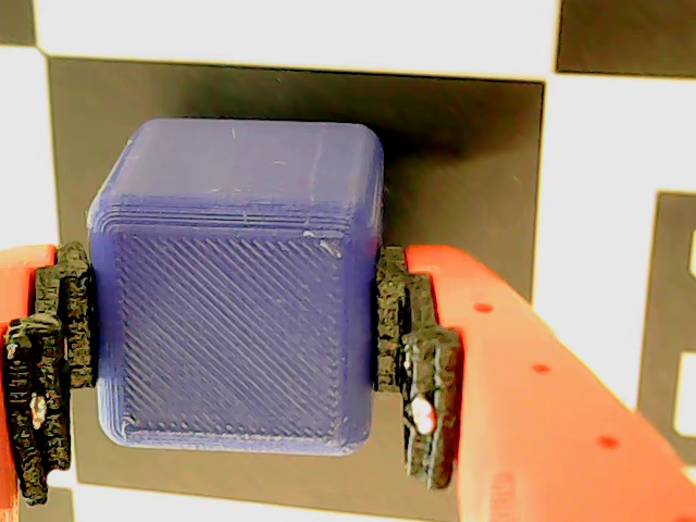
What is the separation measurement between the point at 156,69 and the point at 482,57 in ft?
0.073

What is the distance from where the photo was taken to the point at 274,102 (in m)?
0.049

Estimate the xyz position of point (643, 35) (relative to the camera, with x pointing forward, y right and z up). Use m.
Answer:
(0.044, 0.017, 0.014)

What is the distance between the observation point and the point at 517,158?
4.8 cm

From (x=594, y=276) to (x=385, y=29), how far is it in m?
0.022

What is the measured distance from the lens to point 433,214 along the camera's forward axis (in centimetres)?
5.0

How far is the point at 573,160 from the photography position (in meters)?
0.048

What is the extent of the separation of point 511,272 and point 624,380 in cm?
1.2

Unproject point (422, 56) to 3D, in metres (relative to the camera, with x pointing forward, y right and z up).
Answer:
(0.046, 0.003, 0.013)

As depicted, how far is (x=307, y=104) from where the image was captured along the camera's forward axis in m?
0.048

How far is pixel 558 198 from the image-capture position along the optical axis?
0.049 m

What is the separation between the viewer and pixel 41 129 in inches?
2.00

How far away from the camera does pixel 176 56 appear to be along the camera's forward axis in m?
0.048

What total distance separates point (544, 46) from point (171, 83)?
25 mm
